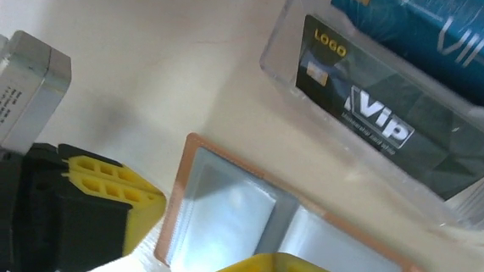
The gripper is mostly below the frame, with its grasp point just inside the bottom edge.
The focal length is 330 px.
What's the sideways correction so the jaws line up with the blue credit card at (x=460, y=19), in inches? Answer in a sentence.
The side offset from the fingertips to the blue credit card at (x=460, y=19) works out to 2.3 inches to the right.
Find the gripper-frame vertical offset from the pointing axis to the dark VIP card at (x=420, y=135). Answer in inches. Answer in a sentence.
For the arm to point straight at the dark VIP card at (x=420, y=135), its up/down shift in the gripper's own frame is 0.8 inches up.
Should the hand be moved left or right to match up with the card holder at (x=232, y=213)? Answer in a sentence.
Relative to the end effector, the card holder at (x=232, y=213) falls on the left.
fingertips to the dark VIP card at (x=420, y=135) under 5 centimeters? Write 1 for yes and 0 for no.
0
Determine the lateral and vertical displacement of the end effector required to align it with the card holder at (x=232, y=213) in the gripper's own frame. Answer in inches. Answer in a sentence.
The in-plane displacement from the gripper axis to the card holder at (x=232, y=213) amounts to 1.0 inches to the left and 2.0 inches down.
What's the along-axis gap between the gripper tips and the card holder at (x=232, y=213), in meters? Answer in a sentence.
The card holder at (x=232, y=213) lies ahead of the gripper tips, along the gripper axis, by 0.094 meters.
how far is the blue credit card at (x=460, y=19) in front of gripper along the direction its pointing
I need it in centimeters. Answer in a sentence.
For the fingertips to be even with the blue credit card at (x=460, y=19), the arm must advance 4.5 centimeters.
